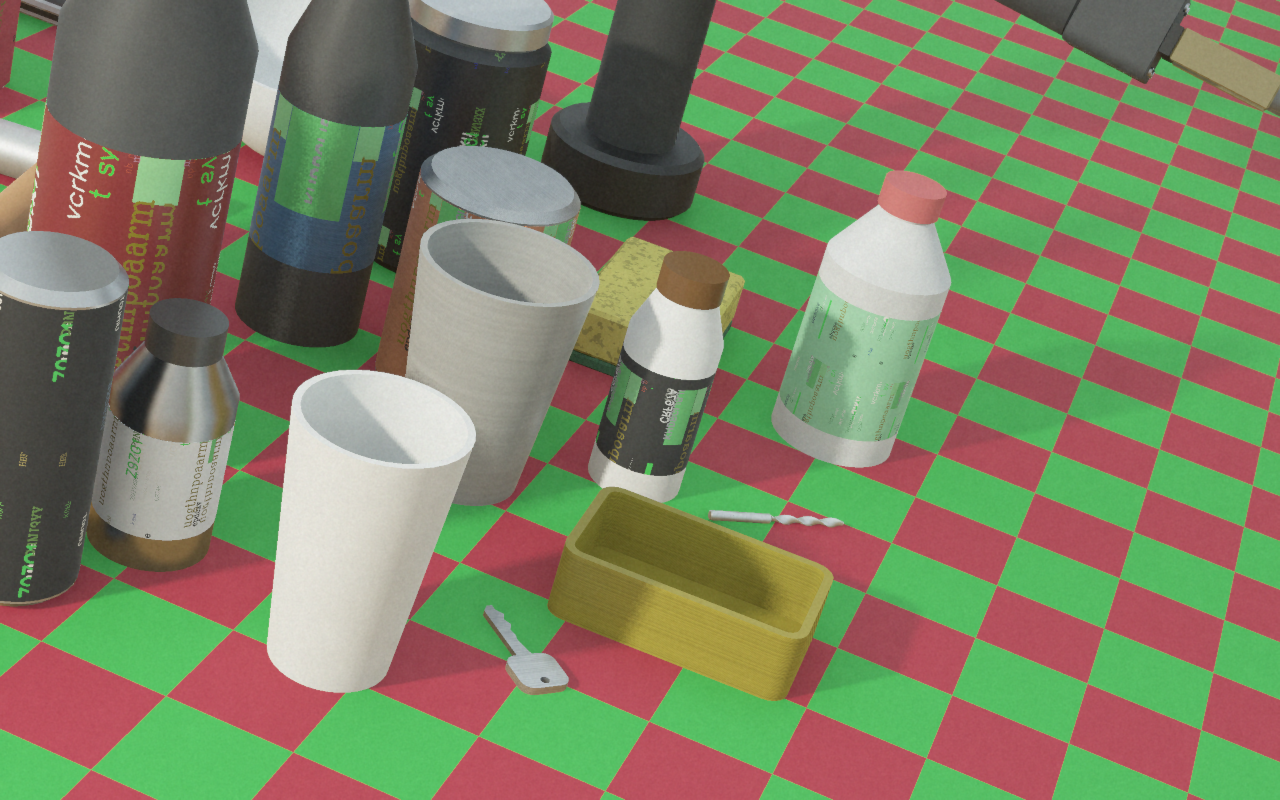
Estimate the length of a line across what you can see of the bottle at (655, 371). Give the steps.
Real size ≈ 4.3 cm
Edges: (618, 361), (710, 388)
Size in pixels = √((710 − 618)² + (388 − 361)²) = 96 px
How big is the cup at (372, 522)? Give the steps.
Real size ≈ 11.9 cm
Edges: (355, 691), (388, 374)
Size in pixels = √((388 − 355)² + (691 − 374)²) = 319 px
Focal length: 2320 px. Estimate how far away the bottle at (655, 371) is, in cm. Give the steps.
Distance from the camera = focal length × real size ÷ size in pixels = 2320 × 4.3 ÷ 96 = 103.9 cm
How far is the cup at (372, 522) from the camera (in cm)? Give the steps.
Distance from the camera = focal length × real size ÷ size in pixels = 2320 × 11.9 ÷ 319 = 86.5 cm
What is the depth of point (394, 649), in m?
0.877
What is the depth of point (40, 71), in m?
1.290
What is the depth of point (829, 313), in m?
1.103
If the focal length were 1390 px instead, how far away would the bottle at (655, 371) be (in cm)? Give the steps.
Distance from the camera = focal length × real size ÷ size in pixels = 1390 × 4.3 ÷ 96 = 62.3 cm
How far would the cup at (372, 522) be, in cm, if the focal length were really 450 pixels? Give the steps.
Distance from the camera = focal length × real size ÷ size in pixels = 450 × 11.9 ÷ 319 = 16.8 cm
